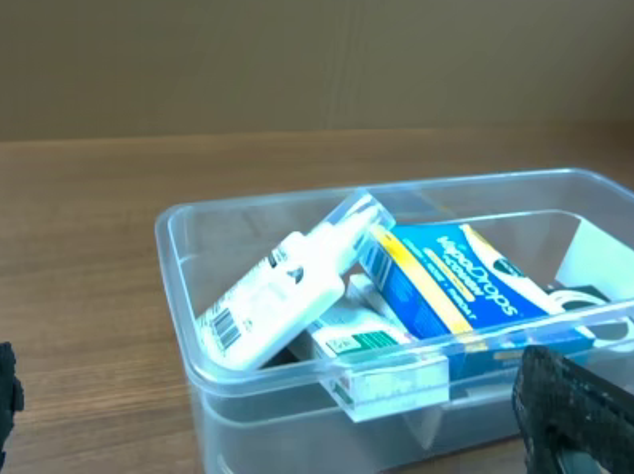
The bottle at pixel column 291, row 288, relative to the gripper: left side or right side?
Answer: right
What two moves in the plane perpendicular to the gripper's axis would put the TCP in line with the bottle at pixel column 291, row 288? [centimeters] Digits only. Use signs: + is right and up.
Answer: (1.1, -9.4)
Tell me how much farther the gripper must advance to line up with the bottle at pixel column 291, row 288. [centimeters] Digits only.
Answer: 15.0
